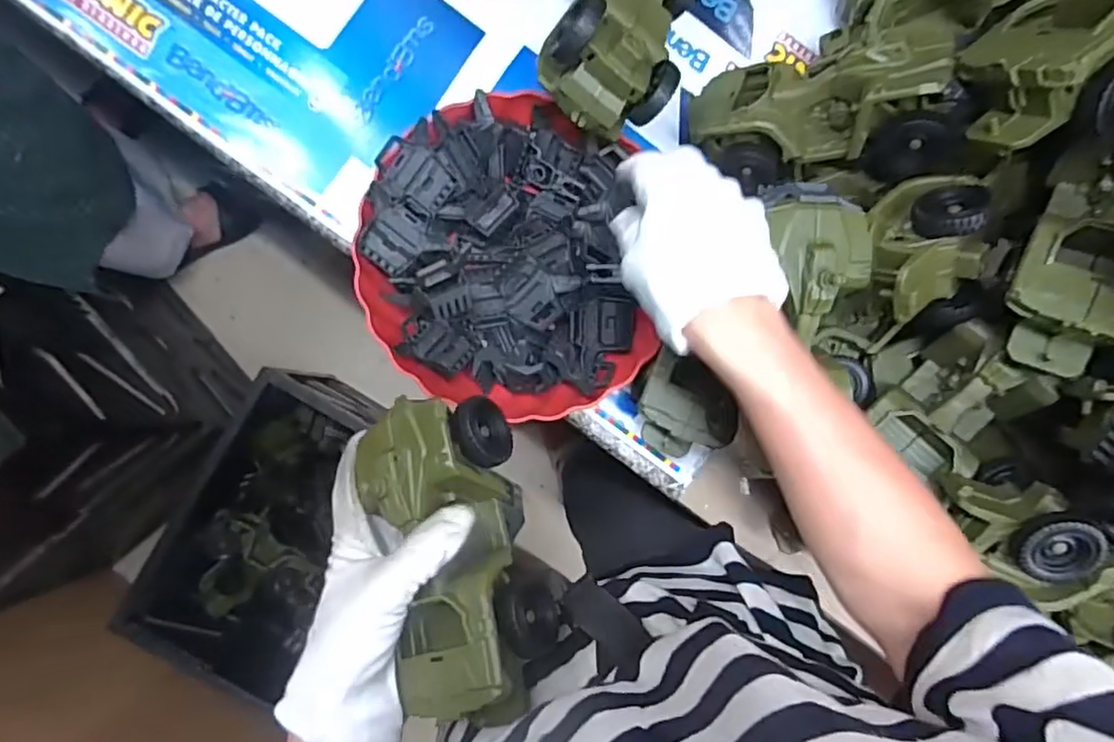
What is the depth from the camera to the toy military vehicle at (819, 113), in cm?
46.3
